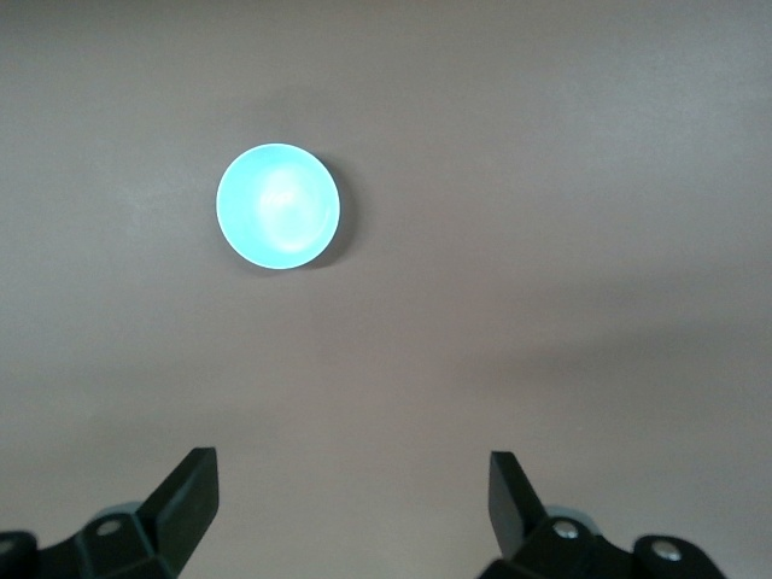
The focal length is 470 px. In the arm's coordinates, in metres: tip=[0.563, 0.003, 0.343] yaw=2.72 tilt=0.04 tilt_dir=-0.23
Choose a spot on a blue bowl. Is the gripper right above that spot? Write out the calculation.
Blue bowl: pixel (278, 193)
Going straight down, the gripper lands at: (388, 306)
Offset right in the picture ~ -0.114 m
Offset up in the picture ~ 0.122 m
Picture right, in the arm's axes = (cos(yaw), sin(yaw)) = (cos(2.72), sin(2.72)) = (-0.912, 0.409)
Picture up, in the arm's axes = (-sin(yaw), cos(yaw)) = (-0.409, -0.912)
Move = offset right * picture right + offset up * picture up = -0.114 * (-0.912, 0.409) + 0.122 * (-0.409, -0.912) = (0.054, -0.158) m
Goal = tip + move = (0.563, 0.003) + (0.054, -0.158) = (0.617, -0.155) m
Distance to move = sqrt(0.054**2 + (-0.158)**2) = 0.167 m
Lined up (within 0.02 m)? 0.167 >= 0.02, so no
